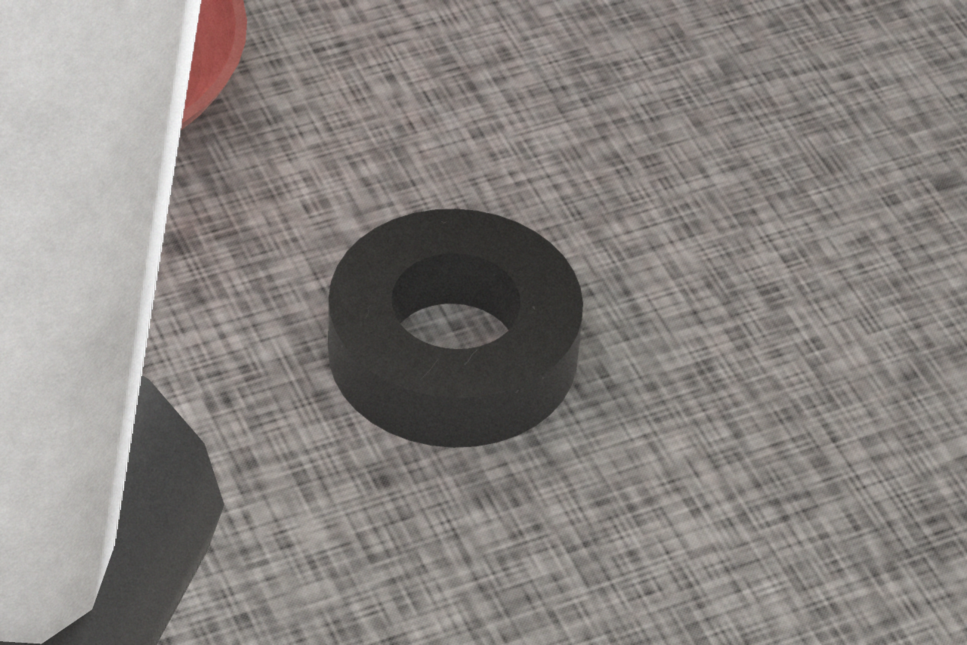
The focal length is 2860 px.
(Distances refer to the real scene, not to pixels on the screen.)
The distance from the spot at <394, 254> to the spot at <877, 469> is 13.1 centimetres.
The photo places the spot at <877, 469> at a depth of 70.5 centimetres.
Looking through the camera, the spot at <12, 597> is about 48.8 centimetres away.
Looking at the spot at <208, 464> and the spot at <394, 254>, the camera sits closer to the spot at <208, 464>.
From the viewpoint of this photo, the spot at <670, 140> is 77.8 centimetres away.
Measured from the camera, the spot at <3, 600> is 48.7 centimetres away.
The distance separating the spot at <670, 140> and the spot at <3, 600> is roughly 33.4 centimetres.
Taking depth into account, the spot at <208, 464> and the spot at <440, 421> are 15.3 centimetres apart.
